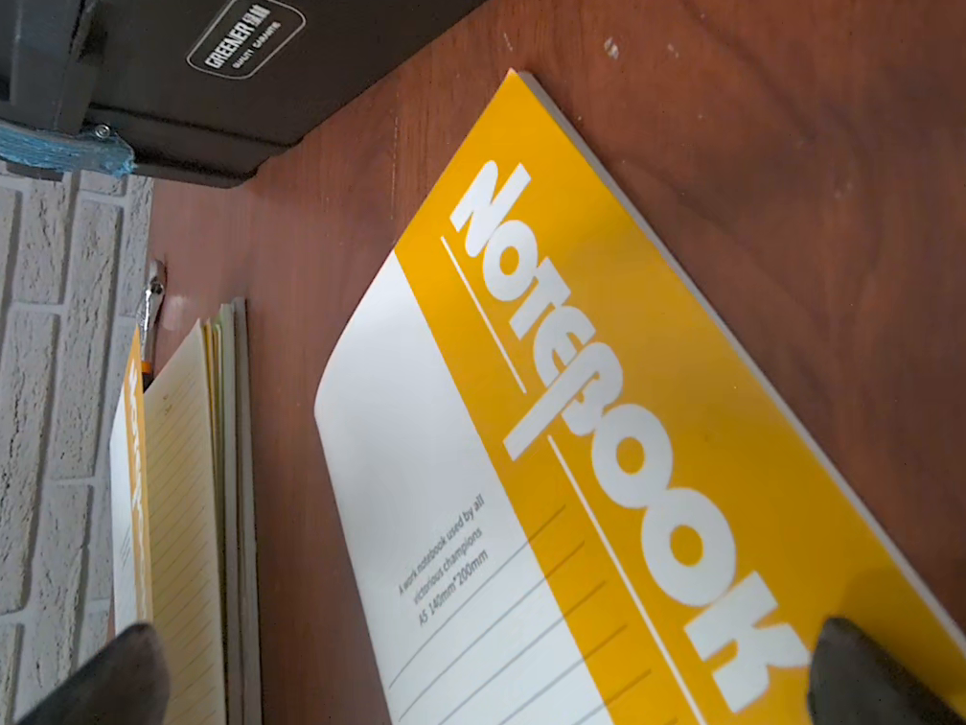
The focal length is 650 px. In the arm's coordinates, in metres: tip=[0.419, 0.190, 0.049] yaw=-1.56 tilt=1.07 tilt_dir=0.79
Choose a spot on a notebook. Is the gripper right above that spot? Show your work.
Notebook: pixel (609, 537)
Where the gripper would land: (671, 618)
Error right in the picture ≈ -0.016 m
Error up in the picture ≈ 0.012 m
Picture right, in the arm's axes = (cos(yaw), sin(yaw)) = (cos(-1.56), sin(-1.56)) = (0.011, -1.000)
Picture up, in the arm's axes = (-sin(yaw), cos(yaw)) = (1.000, 0.011)
Move = error right × picture right + error up × picture up = -0.016 × (0.011, -1.000) + 0.012 × (1.000, 0.011) = (0.012, 0.016) m
Target = tip + move = (0.419, 0.190) + (0.012, 0.016) = (0.431, 0.206) m
Length of the move = √(0.012² + 0.016²) = 0.02000 m
Lined up (within 0.02 m)? 0.02000 ≥ 0.02, so no
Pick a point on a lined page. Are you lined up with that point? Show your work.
Lined page: pixel (181, 461)
Where the gripper would land: (671, 618)
Error right in the picture ≈ -0.286 m
Error up in the picture ≈ 0.020 m
Picture right, in the arm's axes = (cos(yaw), sin(yaw)) = (cos(-1.56), sin(-1.56)) = (0.011, -1.000)
Picture up, in the arm's axes = (-sin(yaw), cos(yaw)) = (1.000, 0.011)
Move = error right × picture right + error up × picture up = -0.286 × (0.011, -1.000) + 0.020 × (1.000, 0.011) = (0.017, 0.286) m
Target = tip + move = (0.419, 0.190) + (0.017, 0.286) = (0.436, 0.476) m
Length of the move = √(0.017² + 0.286²) = 0.287 m
Lined up (within 0.02 m)? 0.287 ≥ 0.02, so no
